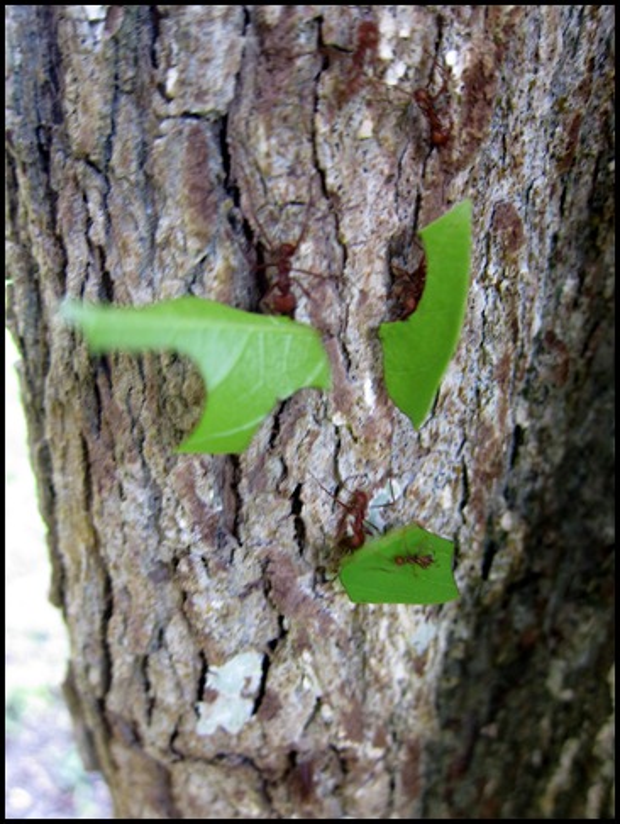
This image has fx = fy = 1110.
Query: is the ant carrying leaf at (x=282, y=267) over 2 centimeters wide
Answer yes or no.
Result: No
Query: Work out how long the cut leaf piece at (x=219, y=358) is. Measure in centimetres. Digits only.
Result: 2.6
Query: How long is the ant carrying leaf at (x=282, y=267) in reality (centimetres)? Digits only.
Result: 1.3
